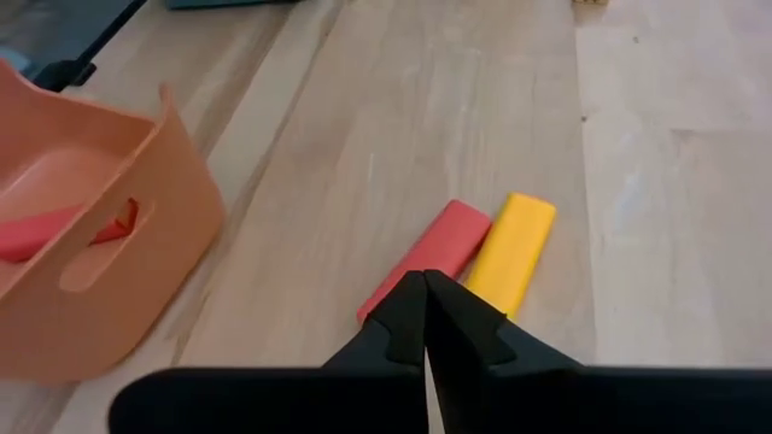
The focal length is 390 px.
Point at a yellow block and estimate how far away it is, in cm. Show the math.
Position in the image: (502, 270)
Edge pixels: (485, 242), (536, 263)
Size in the image = √((536 − 485)² + (263 − 242)²) = 55 px
Physical size ≈ 2.4 cm
Depth = focal length × physical size ÷ size in the image = 390 × 2.4 ÷ 55 = 17.0 cm
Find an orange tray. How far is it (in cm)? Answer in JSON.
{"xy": [92, 157], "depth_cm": 27.7}
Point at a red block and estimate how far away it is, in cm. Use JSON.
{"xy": [443, 251], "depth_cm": 18.2}
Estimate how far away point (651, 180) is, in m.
0.199
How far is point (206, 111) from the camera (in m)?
0.291
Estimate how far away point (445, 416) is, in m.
0.083
